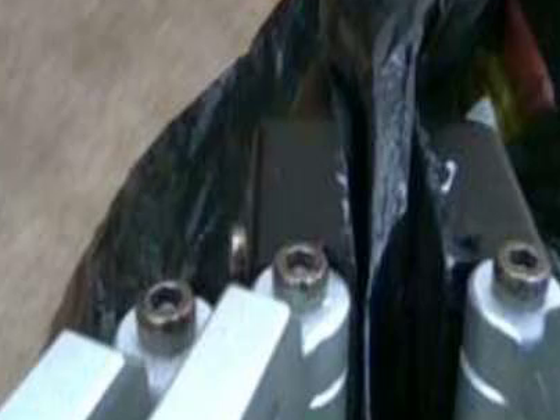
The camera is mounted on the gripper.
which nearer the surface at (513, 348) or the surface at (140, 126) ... the surface at (513, 348)
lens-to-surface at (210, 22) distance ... 23 in
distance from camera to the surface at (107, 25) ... 20 in
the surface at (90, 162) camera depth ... 18 in
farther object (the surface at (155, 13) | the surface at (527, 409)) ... the surface at (155, 13)
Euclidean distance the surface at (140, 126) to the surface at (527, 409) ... 17 in
